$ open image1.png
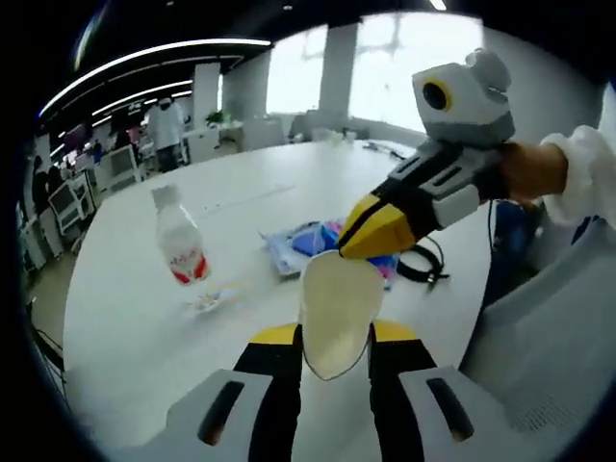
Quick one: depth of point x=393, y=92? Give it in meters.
2.06
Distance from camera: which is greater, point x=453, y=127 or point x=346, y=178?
point x=346, y=178
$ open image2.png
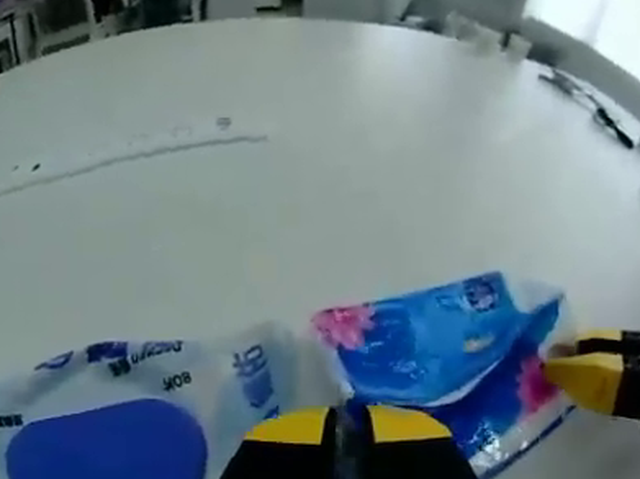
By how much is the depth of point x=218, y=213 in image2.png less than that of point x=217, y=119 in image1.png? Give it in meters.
2.42
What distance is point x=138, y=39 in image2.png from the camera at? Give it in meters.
0.56
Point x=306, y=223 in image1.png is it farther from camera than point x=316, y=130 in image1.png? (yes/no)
No.
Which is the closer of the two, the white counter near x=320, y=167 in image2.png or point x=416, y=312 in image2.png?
point x=416, y=312 in image2.png
